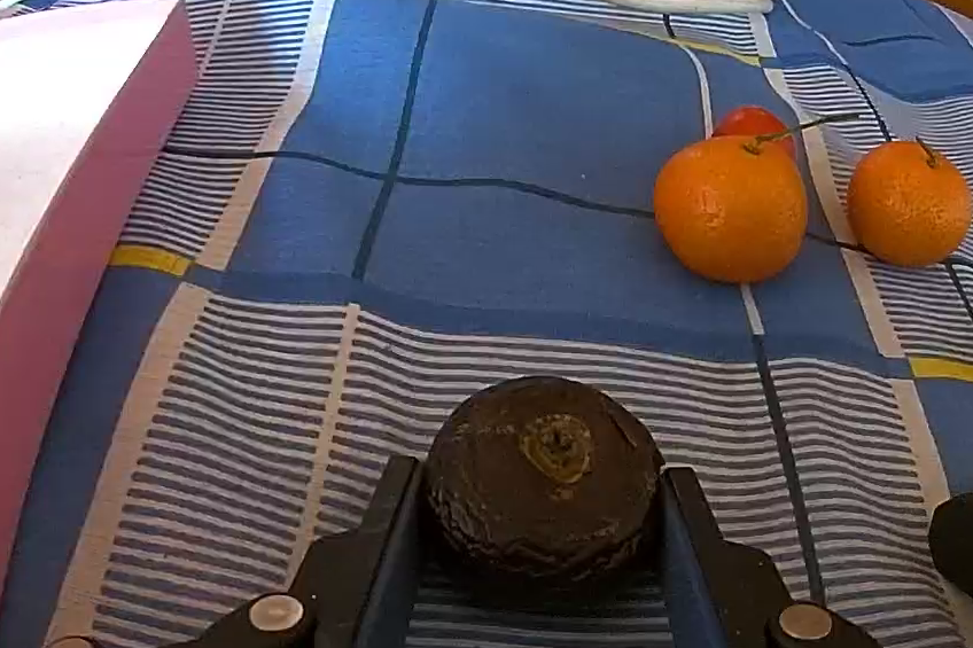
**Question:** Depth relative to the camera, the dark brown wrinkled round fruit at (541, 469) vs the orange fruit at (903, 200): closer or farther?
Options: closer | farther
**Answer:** closer

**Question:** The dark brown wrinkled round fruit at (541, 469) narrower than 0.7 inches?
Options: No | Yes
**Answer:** No

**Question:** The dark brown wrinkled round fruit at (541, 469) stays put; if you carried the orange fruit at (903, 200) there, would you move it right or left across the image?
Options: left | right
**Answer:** left

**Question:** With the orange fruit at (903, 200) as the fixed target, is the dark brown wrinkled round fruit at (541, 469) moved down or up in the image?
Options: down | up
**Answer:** up

